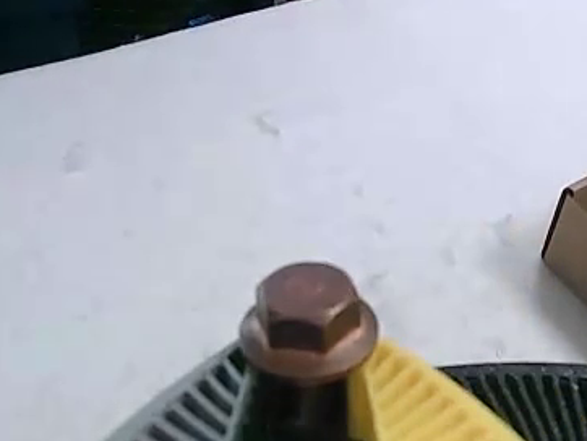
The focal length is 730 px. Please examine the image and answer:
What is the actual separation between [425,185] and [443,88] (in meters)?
0.09

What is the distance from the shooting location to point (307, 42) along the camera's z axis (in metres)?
0.49

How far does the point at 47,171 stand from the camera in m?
0.43

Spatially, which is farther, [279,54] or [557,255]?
[279,54]

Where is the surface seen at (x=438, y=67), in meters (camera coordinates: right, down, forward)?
(0.095, -0.101, 0.473)

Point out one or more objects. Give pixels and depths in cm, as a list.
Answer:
- copper-headed bolt (310, 318): 11.1 cm

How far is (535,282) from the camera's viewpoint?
35.2 cm

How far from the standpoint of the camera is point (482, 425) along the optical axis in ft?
0.31

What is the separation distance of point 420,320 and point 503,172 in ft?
0.37

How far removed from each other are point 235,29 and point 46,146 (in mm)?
153

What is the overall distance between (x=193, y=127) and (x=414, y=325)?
0.609ft

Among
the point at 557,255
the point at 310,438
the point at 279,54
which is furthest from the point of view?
the point at 279,54

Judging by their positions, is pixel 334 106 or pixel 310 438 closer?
pixel 310 438

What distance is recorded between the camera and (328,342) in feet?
0.37

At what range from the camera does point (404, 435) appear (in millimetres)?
95

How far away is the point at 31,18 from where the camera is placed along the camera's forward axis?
26.12 inches

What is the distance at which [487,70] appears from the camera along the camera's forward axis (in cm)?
46.8

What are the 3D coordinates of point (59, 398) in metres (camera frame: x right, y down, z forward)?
(-0.099, 0.075, 0.324)
